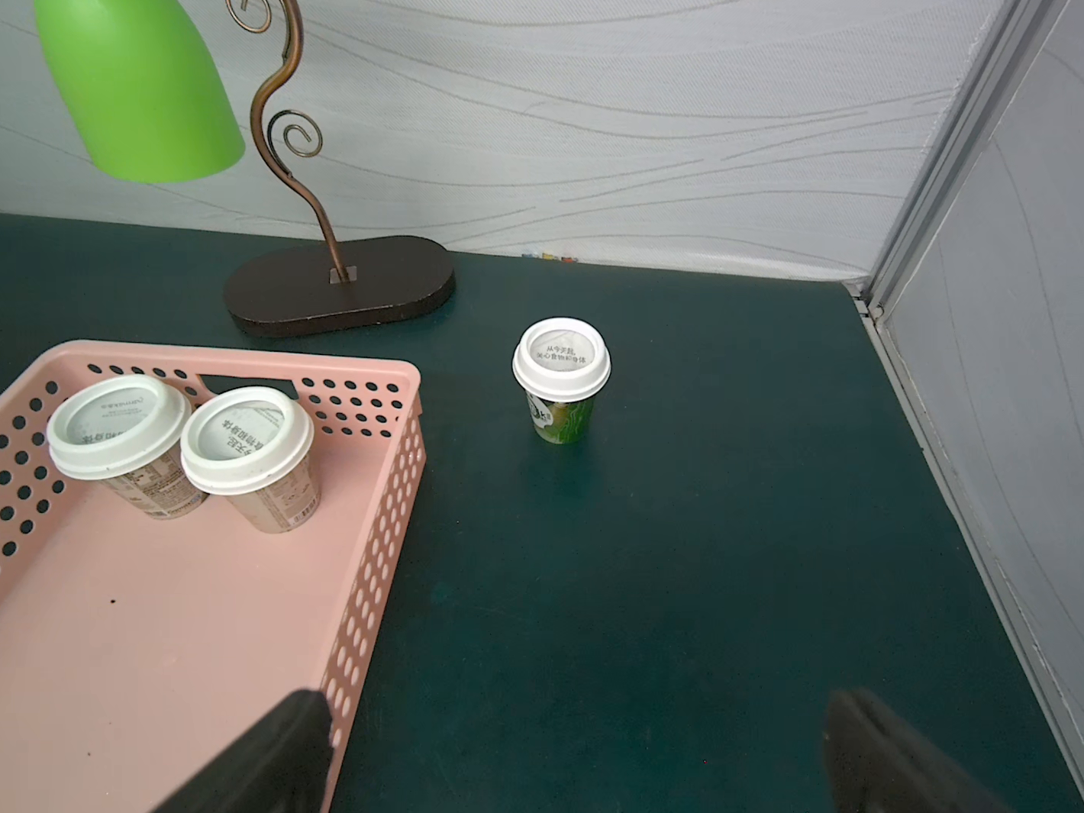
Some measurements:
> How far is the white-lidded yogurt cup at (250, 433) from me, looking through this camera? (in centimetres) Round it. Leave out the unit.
33
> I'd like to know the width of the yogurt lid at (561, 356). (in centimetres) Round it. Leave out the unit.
7
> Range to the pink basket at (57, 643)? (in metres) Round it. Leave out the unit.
0.31
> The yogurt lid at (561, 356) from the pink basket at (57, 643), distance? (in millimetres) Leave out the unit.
356
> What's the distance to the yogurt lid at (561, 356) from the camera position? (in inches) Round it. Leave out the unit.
15
